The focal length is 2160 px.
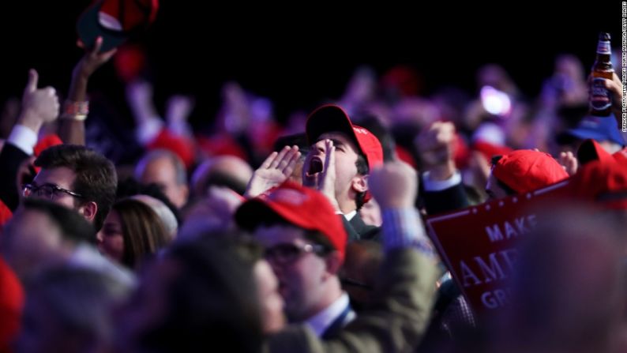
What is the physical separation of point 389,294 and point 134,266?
2.97 m

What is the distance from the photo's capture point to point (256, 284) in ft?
19.6

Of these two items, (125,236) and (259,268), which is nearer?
(259,268)

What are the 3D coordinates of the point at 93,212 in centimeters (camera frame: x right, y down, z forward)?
(-113, 19, 1109)

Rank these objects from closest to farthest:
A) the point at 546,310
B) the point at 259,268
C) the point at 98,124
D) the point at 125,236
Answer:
the point at 546,310, the point at 259,268, the point at 125,236, the point at 98,124

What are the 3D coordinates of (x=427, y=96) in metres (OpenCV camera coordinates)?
(1.81, -1.26, 34.22)

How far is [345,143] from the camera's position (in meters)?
11.2

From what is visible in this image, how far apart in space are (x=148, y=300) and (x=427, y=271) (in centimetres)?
170

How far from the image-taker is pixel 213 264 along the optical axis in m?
5.75

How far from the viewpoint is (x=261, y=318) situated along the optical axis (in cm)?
592

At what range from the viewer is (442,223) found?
28.2 feet

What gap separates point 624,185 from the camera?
7656 mm

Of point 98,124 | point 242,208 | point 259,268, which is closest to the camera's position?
point 259,268

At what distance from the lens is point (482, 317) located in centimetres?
834

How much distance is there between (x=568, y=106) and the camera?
18250mm

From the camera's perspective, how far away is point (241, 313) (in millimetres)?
5703

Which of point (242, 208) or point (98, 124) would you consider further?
point (98, 124)

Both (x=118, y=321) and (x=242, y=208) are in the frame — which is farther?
(x=242, y=208)

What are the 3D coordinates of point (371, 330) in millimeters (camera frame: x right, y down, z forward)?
(187, 496, 6957)

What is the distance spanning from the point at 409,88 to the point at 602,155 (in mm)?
21806

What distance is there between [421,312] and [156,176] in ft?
30.7

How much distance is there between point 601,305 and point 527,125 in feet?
53.3

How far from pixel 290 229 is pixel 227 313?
1.87m
